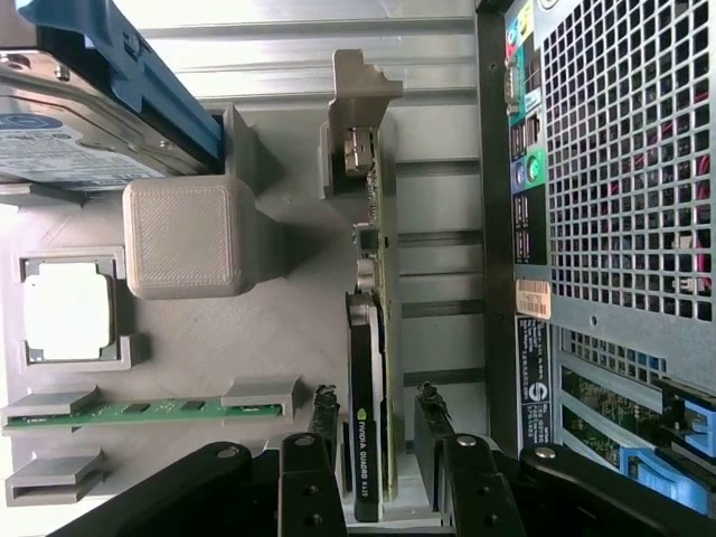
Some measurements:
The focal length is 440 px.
Operator: Is it more than 12 centimetres from the camera to the gpu at [366, 368]? Answer yes or no.
Robot: yes
Operator: Is it more than 6 centimetres from the camera to point [611, 257]? Answer yes or no.
Robot: yes
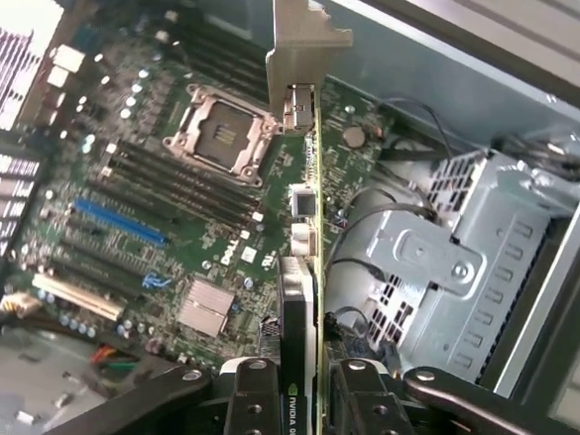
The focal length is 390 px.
Operator: Is it more than 18 centimetres from the camera to the green motherboard at [165, 225]? Answer yes or no.
Robot: yes
Operator: Is it more than 10 centimetres from the camera to the metal drive cage at [441, 264]? Answer yes or no.
Robot: yes
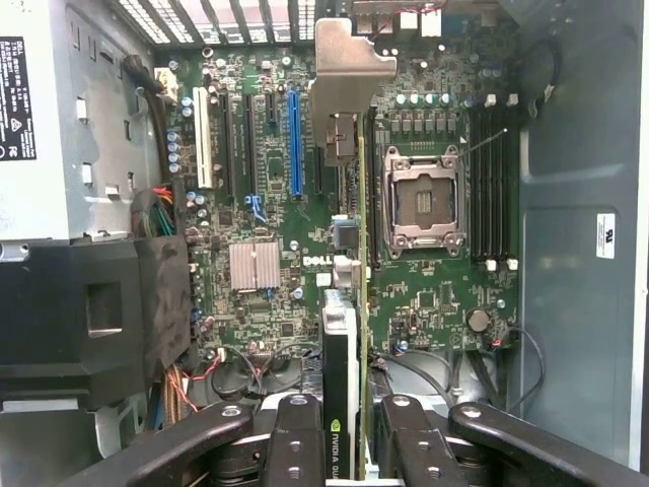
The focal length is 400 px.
Operator: Is it more than 10 centimetres from the camera to the empty CPU socket at [424, 197]? Answer yes or no.
Robot: yes
Operator: Is it more than 60 centimetres from the camera to the motherboard at [264, 303]? Answer yes or no.
Robot: no
